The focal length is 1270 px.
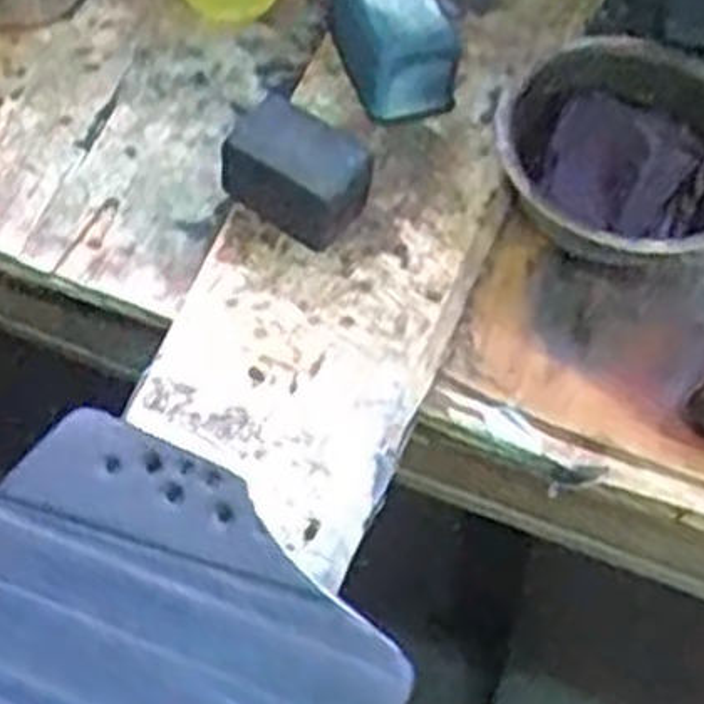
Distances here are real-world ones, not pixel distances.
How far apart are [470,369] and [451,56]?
17.4cm

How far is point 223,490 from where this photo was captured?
0.558m

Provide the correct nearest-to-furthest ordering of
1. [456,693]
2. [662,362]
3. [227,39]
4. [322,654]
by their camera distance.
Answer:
[322,654] < [662,362] < [227,39] < [456,693]

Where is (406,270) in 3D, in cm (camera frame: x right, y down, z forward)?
(2.7, -4.0, 66.0)

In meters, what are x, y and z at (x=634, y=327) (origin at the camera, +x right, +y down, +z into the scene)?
(0.145, -0.011, 0.680)

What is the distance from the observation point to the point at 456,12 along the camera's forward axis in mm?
756

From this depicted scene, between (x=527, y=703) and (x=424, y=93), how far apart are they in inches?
31.27

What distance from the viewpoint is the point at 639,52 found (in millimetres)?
730

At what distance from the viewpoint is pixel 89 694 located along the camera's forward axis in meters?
0.510

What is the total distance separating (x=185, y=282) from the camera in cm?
66.0

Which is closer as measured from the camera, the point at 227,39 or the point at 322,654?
the point at 322,654

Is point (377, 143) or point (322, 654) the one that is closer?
point (322, 654)

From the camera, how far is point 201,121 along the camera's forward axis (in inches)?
28.70

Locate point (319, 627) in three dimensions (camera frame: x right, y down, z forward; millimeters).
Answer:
(-14, 117, 529)

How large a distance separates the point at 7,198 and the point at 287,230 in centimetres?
15.3

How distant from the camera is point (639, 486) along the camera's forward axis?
2.081ft

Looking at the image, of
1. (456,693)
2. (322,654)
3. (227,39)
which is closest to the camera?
(322,654)

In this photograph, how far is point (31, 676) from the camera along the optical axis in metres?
0.513

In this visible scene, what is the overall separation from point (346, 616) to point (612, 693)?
83.2 centimetres

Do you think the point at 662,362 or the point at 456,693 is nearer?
the point at 662,362

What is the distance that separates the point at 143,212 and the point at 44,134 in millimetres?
80

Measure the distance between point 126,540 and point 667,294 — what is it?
31.8 centimetres

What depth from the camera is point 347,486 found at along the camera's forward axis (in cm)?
59.4
